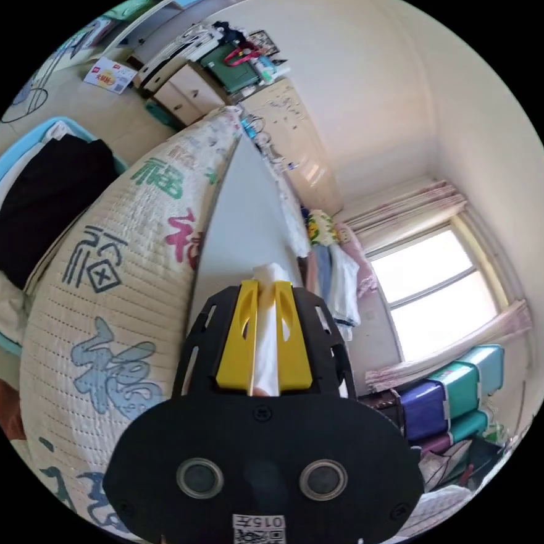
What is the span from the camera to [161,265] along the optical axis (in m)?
0.228

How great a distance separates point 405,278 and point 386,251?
596mm

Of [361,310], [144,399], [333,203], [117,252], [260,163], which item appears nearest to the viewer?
[144,399]

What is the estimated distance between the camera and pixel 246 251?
0.477 metres

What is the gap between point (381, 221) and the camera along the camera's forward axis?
257.7 cm

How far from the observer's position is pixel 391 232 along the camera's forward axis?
2434 mm

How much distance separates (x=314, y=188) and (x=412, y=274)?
2.187 metres

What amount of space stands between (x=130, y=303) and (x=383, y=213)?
3.403 metres

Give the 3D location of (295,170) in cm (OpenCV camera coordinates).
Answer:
(37.0, -155.7, 239.5)

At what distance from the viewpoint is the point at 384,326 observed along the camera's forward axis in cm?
206.2

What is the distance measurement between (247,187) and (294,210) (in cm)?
130.2

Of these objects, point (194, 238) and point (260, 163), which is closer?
point (194, 238)

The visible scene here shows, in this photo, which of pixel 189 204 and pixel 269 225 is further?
pixel 269 225

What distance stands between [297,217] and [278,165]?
708mm

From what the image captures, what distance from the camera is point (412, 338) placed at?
1914 millimetres

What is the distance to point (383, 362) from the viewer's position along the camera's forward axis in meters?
1.839

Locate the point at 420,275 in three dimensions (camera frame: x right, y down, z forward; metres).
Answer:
(2.438, 0.034, 2.216)

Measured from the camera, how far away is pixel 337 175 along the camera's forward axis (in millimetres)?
2586

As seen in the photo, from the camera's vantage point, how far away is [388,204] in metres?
2.601

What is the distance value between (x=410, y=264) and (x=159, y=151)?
3.370 m

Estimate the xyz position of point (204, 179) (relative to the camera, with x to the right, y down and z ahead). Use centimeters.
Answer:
(-20.1, -28.2, 45.7)

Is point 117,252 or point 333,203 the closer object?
point 117,252

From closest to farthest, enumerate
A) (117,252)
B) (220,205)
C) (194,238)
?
(117,252), (194,238), (220,205)
